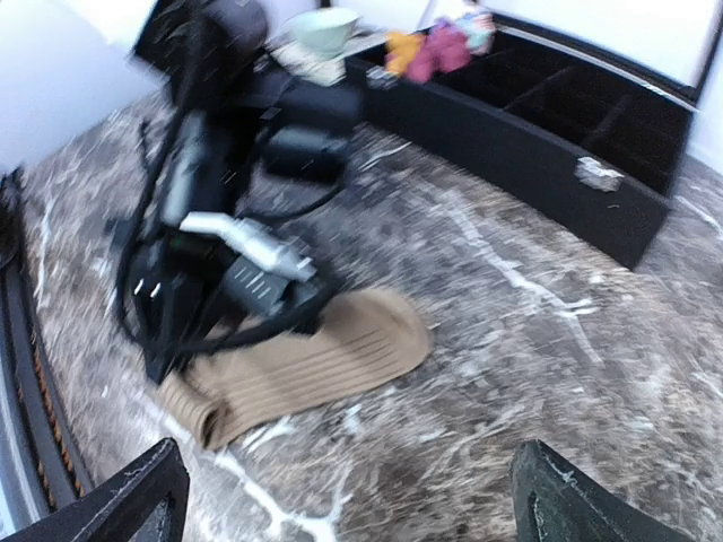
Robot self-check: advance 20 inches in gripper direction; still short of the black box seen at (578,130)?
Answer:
No
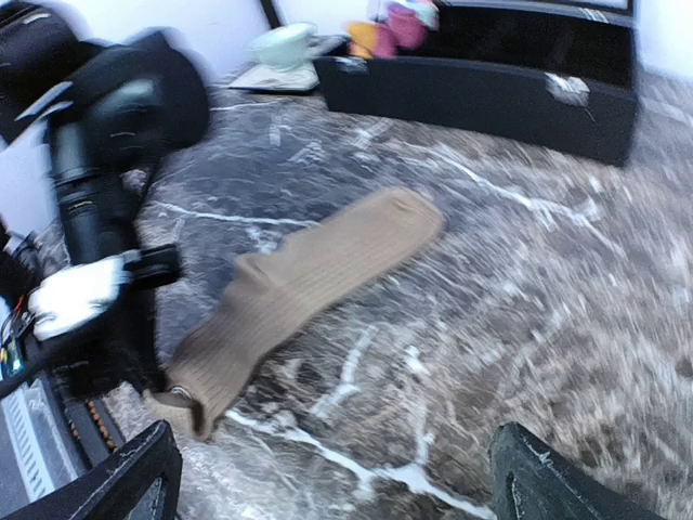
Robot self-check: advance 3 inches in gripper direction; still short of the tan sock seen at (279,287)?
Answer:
Yes
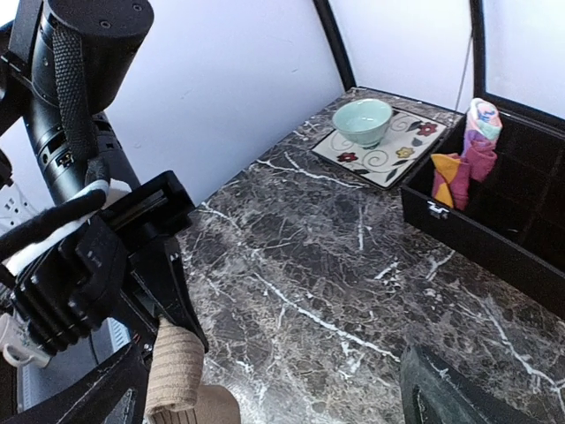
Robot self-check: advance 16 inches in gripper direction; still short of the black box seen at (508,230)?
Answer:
No
